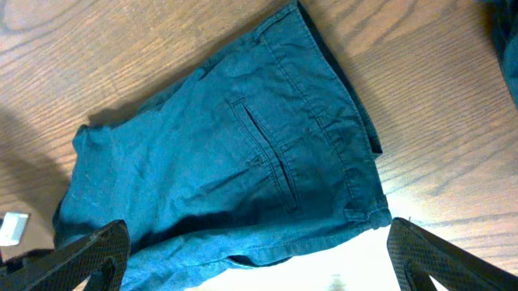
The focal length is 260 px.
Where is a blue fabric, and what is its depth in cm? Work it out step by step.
Position in the image: (235, 174)
Edges: (160, 92), (263, 265)
Span in pixels = √((263 − 160)² + (265 − 92)²) = 201 px
Actual span ≈ 25.6 cm
Depth = focal length × actual span ÷ span in pixels = 260 × 25.6 ÷ 201 = 33.1 cm
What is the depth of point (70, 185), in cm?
40.6
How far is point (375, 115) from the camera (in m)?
0.288
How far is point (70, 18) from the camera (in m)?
0.346
